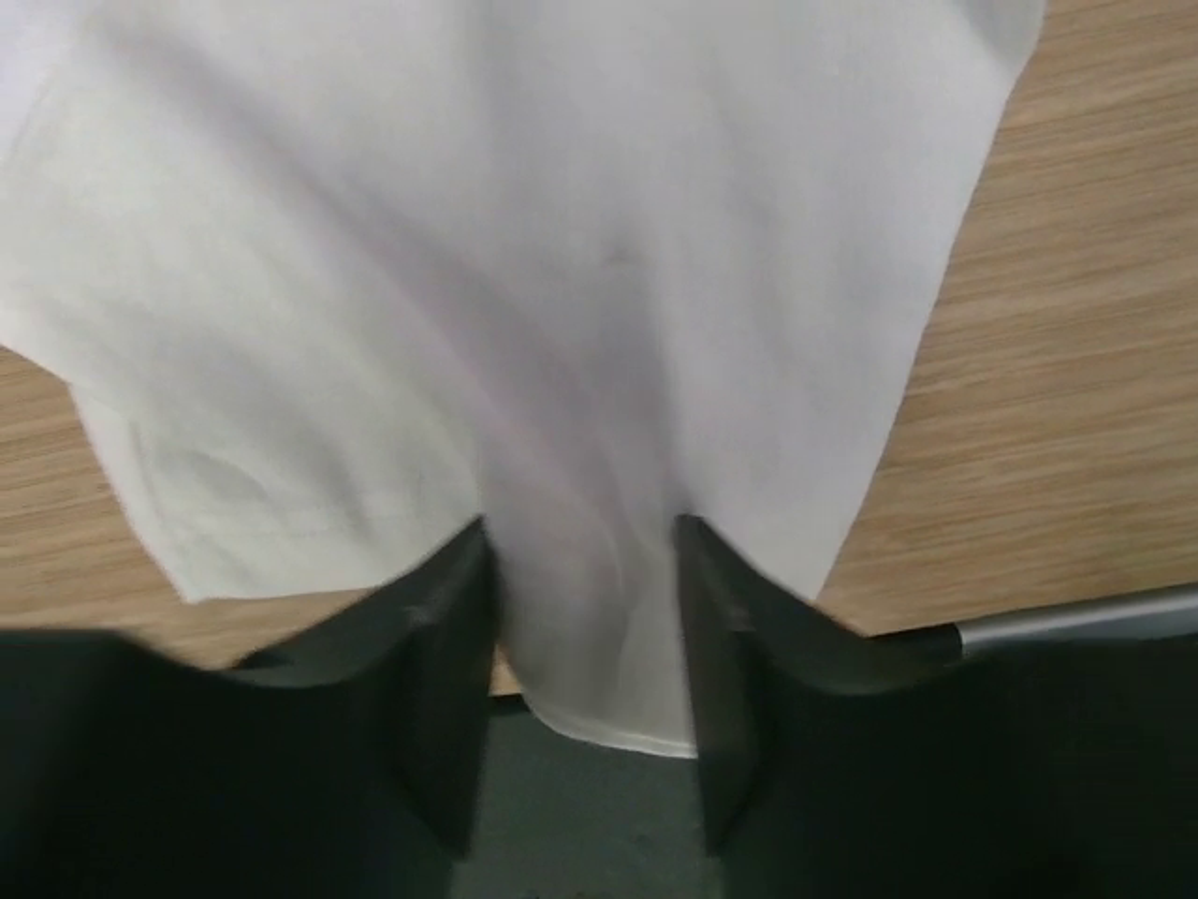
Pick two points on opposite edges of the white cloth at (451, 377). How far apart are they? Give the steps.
True size ≈ 16.3 cm
Edge pixels: (62, 377), (905, 377)
Apparent size = 905 - 62 = 843 px
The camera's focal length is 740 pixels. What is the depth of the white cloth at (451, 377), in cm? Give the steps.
Distance from the camera = focal length * true size / apparent size = 740 * 16.3 / 843 = 14.3 cm
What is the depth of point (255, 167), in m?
0.13
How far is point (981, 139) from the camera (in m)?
0.12
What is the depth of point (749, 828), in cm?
7.7
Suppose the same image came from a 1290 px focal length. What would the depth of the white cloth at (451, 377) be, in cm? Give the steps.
Distance from the camera = focal length * true size / apparent size = 1290 * 16.3 / 843 = 24.9 cm
